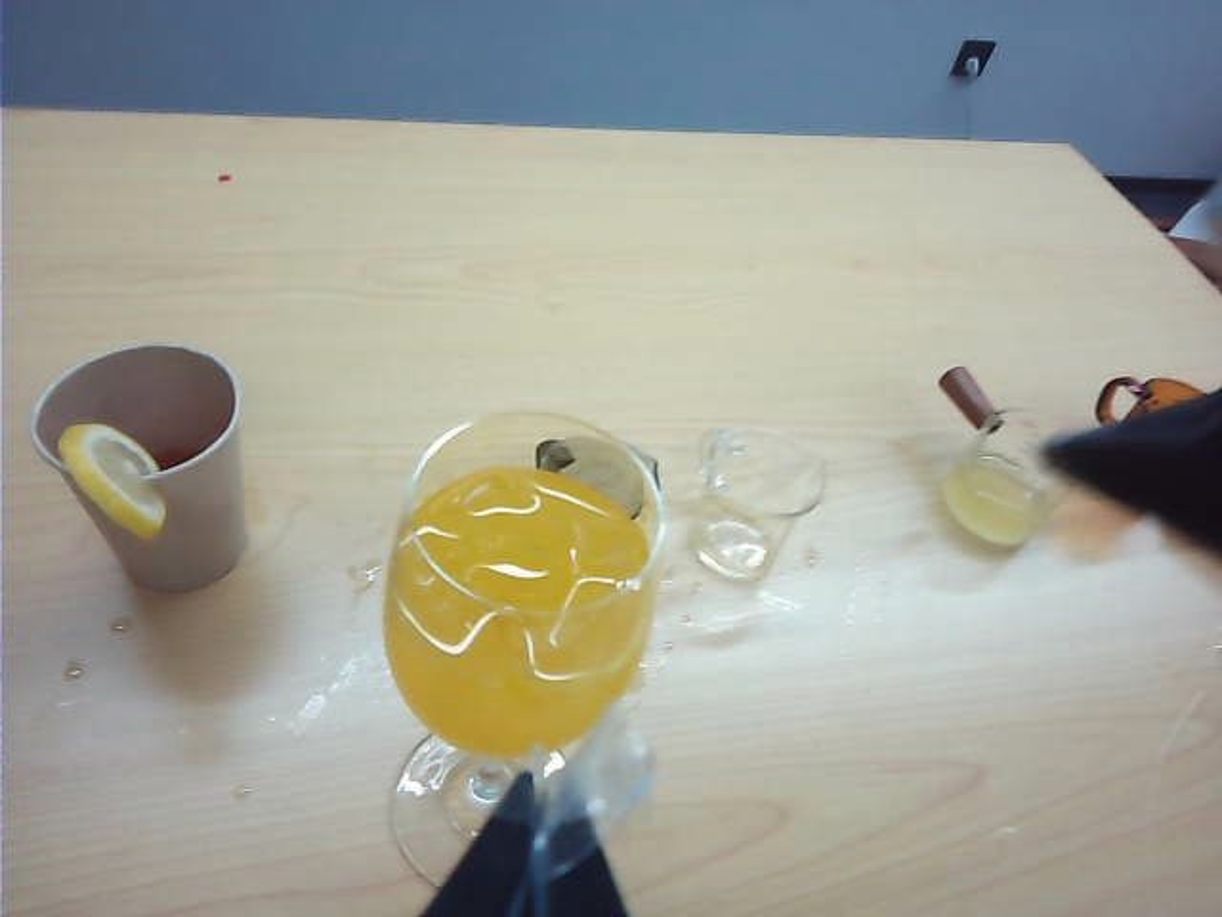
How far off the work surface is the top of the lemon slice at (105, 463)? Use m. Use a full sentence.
Measured up from the work surface, the highest point of the lemon slice at (105, 463) is at 0.117 m.
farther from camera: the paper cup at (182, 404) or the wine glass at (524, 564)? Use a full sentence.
Between the paper cup at (182, 404) and the wine glass at (524, 564), the object deeper in the scene is the paper cup.
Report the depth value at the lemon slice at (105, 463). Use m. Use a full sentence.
Relative to the camera, the lemon slice at (105, 463) sits at a depth of 0.308 m.
